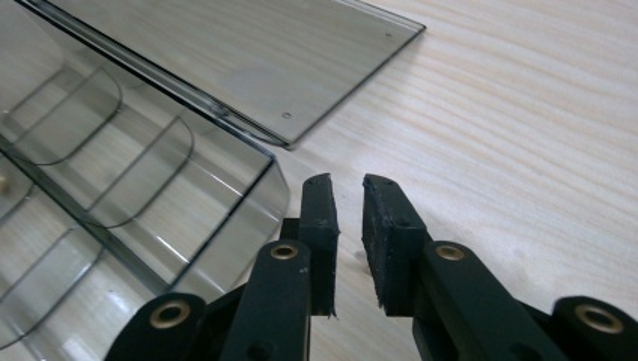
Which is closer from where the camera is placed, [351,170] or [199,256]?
[199,256]

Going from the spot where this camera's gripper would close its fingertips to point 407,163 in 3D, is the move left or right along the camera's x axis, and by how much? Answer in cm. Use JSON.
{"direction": "right", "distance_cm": 3.3}

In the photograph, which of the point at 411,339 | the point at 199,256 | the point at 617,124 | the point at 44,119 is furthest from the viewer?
the point at 44,119

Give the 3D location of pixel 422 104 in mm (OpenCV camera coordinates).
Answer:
(53, -39, 167)

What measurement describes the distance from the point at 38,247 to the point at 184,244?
0.07 meters

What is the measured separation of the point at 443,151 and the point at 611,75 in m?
0.09

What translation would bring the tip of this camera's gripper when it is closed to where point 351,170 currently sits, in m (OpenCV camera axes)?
(0.007, -0.011, 0.043)

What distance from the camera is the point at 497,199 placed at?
0.14 metres

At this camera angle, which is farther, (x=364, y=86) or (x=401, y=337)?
(x=364, y=86)

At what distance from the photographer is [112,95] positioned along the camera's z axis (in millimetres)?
187

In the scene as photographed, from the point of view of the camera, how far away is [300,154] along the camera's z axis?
162mm

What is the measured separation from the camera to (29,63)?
19.9 cm

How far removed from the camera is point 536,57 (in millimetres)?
170

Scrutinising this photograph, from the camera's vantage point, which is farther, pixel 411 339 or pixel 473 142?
pixel 473 142

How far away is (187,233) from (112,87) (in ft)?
0.32

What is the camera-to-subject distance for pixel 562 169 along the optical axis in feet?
0.47

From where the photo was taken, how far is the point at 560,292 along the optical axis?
12.5 cm

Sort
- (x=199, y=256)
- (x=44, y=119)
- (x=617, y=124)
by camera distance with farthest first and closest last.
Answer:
(x=44, y=119), (x=617, y=124), (x=199, y=256)

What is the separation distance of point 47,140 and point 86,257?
0.258ft

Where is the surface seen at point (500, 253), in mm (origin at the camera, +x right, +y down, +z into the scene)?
(74, 30, 133)

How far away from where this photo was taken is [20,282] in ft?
0.49

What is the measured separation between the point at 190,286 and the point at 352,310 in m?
0.06

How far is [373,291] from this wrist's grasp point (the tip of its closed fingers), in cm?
4.5

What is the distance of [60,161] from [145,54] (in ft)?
0.26

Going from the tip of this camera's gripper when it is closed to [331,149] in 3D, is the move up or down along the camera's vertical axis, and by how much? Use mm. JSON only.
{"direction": "up", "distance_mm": 22}

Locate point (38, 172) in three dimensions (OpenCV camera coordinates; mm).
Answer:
(-147, -4, 171)

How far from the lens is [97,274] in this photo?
0.15 m
